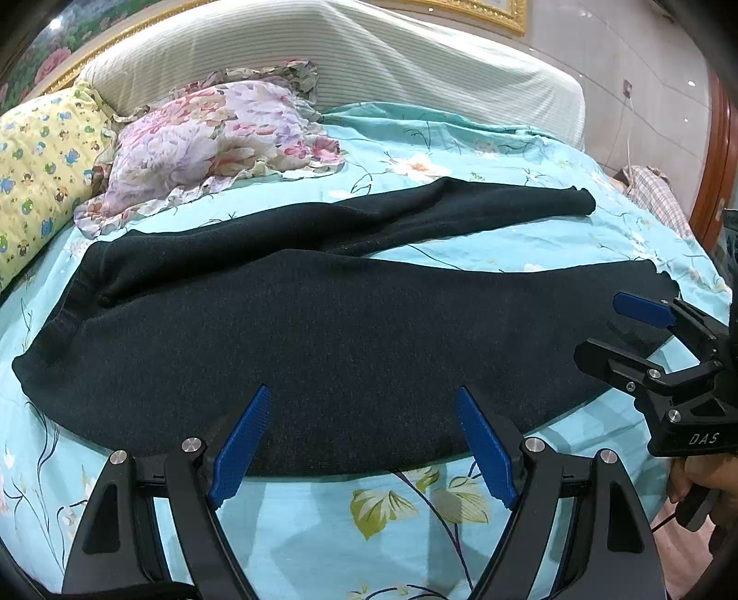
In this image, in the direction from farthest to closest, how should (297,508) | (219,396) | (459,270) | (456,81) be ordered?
(456,81) → (459,270) → (219,396) → (297,508)

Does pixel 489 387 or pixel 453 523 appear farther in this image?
pixel 489 387

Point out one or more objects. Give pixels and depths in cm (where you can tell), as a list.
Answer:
- white padded headboard (369, 60)
- yellow patterned pillow (32, 162)
- turquoise flowered sheet (484, 259): 22.3 cm
- floral pillow (207, 143): 33.9 cm

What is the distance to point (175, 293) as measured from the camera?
177 mm

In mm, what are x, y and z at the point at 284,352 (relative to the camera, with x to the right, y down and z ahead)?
(-43, 23, 149)

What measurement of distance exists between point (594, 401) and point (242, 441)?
0.184 m

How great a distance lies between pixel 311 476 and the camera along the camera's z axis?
114mm

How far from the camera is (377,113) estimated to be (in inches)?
18.89

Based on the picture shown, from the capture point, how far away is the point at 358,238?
23.2 cm

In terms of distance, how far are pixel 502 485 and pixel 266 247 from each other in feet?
0.687

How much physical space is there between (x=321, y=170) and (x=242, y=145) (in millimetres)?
136

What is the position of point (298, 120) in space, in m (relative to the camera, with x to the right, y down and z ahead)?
(-0.112, -0.329, 0.406)

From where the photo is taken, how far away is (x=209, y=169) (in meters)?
0.359

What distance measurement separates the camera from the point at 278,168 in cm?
38.9

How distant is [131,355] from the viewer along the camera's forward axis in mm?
139

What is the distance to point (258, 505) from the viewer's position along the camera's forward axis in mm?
106

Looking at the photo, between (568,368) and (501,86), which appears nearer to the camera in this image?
(568,368)
